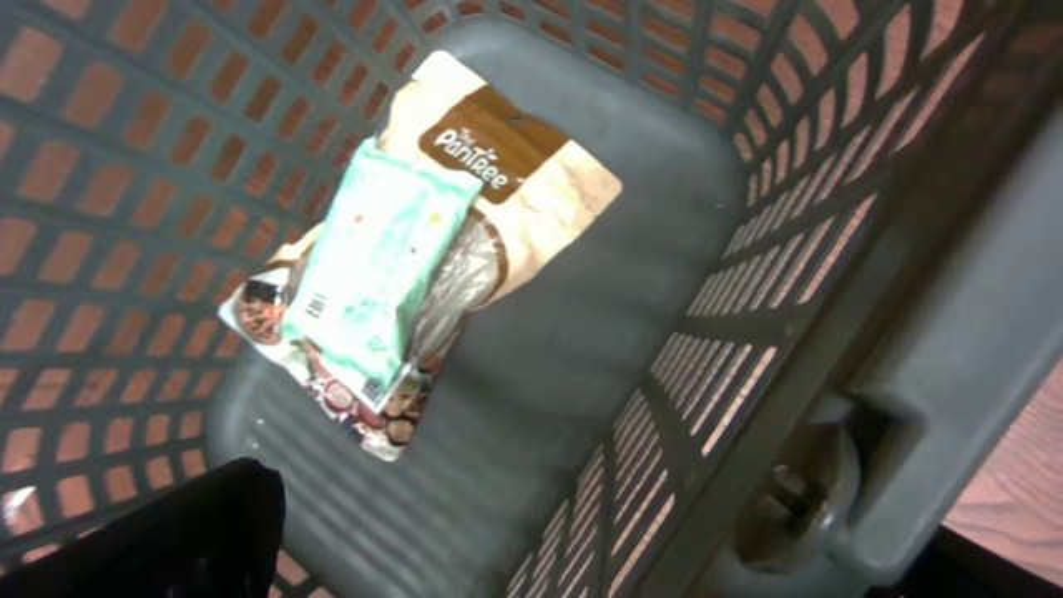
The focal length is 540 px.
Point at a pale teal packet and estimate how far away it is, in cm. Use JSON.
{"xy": [401, 205], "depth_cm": 29.1}
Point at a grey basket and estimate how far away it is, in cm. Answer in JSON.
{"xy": [751, 98], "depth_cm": 26.2}
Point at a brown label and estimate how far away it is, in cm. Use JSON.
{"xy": [492, 142], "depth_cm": 31.6}
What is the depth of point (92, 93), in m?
0.21
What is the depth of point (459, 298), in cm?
30.6
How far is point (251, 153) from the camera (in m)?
0.27
